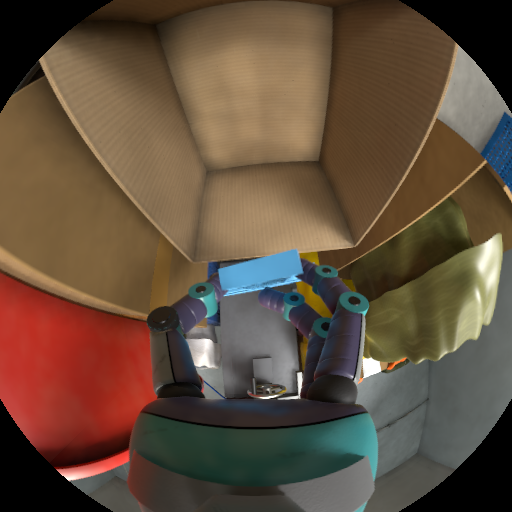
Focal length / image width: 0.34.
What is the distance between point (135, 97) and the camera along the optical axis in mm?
104

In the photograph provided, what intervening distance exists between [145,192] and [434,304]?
415mm

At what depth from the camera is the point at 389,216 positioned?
23.4cm

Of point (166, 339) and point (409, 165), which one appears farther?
point (409, 165)

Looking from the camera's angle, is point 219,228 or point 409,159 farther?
point 219,228

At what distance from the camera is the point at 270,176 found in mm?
353

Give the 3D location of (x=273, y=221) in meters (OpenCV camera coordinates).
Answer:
(0.030, -0.060, 0.302)

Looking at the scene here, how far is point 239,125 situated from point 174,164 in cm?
16.1

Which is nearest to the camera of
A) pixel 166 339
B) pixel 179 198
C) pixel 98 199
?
pixel 166 339

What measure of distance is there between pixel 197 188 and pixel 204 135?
0.383 feet

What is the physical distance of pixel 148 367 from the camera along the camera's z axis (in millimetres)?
249

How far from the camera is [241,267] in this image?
0.335 ft

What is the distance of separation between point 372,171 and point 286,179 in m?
0.20

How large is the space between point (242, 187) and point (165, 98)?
0.23 m

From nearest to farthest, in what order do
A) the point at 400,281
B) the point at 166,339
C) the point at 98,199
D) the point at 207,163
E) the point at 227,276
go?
1. the point at 166,339
2. the point at 227,276
3. the point at 98,199
4. the point at 400,281
5. the point at 207,163

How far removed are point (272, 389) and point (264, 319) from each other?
0.33 m

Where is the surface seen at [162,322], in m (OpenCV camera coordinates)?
(-0.043, 0.031, 0.070)

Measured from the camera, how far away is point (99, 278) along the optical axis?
0.14 m

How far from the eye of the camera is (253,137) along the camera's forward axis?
0.31m

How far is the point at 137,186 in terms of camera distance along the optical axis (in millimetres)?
141

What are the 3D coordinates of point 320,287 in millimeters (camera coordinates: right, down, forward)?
(34, 17, 88)

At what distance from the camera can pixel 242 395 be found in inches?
23.39
